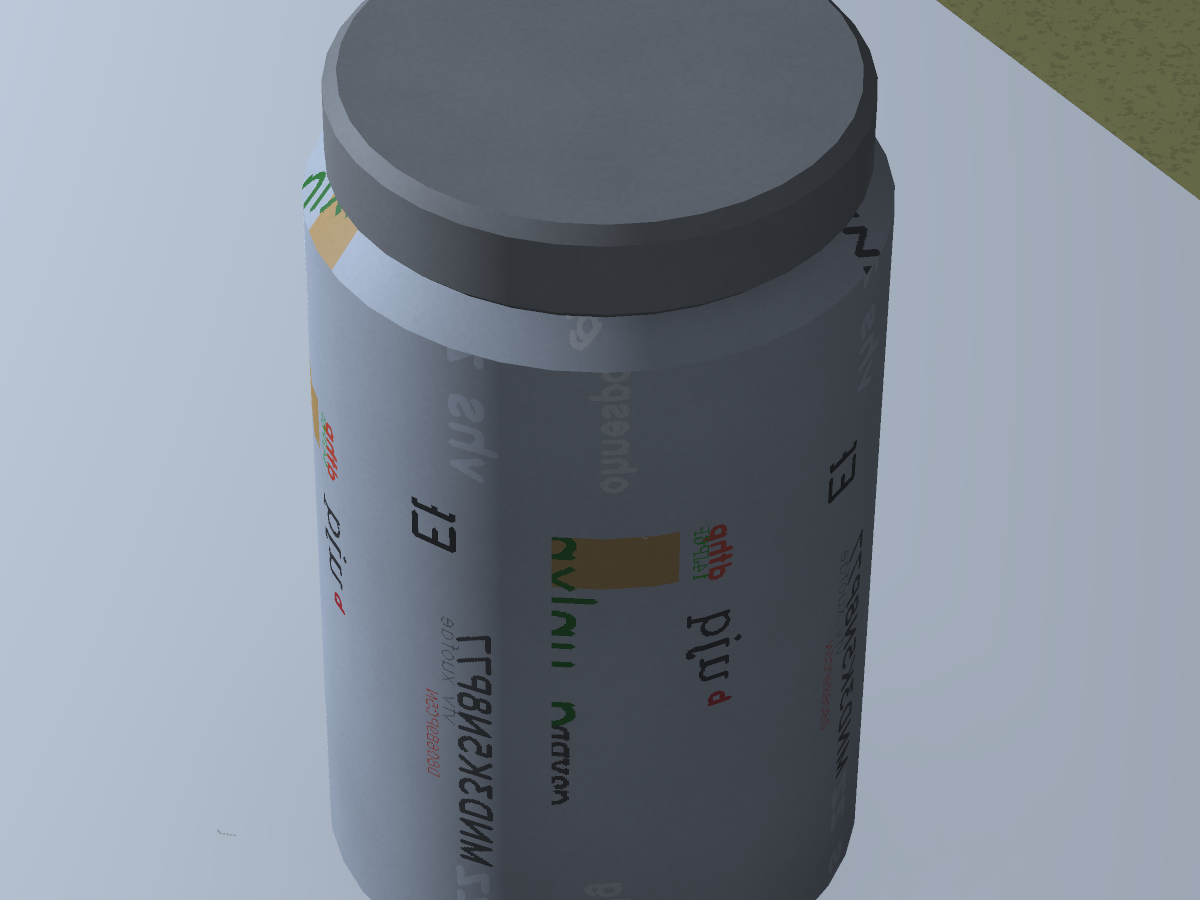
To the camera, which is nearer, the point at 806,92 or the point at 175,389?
the point at 806,92

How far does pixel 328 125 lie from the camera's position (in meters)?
0.56

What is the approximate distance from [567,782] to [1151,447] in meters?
0.17

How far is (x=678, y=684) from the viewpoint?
1.922 ft

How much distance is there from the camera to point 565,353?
549 mm

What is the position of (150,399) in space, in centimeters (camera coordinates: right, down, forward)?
(-7.8, -0.9, 73.6)

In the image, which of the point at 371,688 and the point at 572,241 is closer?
the point at 572,241

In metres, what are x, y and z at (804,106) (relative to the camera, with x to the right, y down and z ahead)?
(0.027, -0.045, 0.560)

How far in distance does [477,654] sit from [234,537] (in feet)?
0.43

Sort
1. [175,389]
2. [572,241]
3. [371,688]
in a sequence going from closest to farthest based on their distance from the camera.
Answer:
[572,241] → [371,688] → [175,389]

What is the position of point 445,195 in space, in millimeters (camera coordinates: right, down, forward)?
(-20, -33, 544)

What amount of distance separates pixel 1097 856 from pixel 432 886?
4.19 inches

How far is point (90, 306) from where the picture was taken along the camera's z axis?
756 mm

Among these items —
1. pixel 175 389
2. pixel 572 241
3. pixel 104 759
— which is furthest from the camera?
pixel 175 389

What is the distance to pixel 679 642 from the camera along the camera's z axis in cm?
58.1

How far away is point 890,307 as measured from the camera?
758 millimetres

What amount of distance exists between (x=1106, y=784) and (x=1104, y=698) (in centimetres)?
2.0

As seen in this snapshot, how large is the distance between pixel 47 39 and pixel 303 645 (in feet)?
0.60

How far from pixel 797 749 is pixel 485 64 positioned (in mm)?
113

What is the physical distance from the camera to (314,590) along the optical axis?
69.8 cm

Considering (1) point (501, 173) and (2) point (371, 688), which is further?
(2) point (371, 688)

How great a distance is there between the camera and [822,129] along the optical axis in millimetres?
556

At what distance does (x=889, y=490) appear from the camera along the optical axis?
71.9 cm
